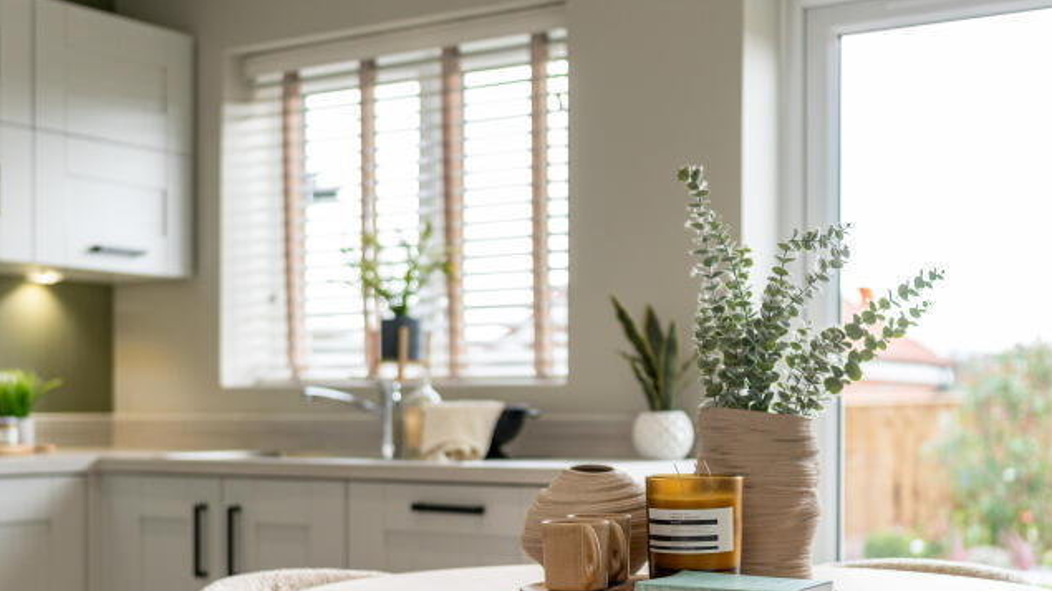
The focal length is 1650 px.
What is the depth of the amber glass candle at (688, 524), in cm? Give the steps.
Opposite edges: (694, 472), (694, 571)
Actual span: about 13.8 cm
Apparent span = 571 - 472 = 99 px
Distance from the camera = focal length * actual span / apparent span = 1650 * 13.8 / 99 = 230.0 cm
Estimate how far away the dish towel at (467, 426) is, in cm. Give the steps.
Opposite edges: (422, 409), (503, 409)
Actual span: about 19.7 cm
Apparent span = 503 - 422 = 81 px
Distance from the camera = focal length * actual span / apparent span = 1650 * 19.7 / 81 = 401.3 cm
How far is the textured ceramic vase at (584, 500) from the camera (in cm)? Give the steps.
Opposite edges: (524, 521), (647, 521)
Actual span: about 16.5 cm
Apparent span = 647 - 524 = 123 px
Distance from the camera = focal length * actual span / apparent span = 1650 * 16.5 / 123 = 221.3 cm
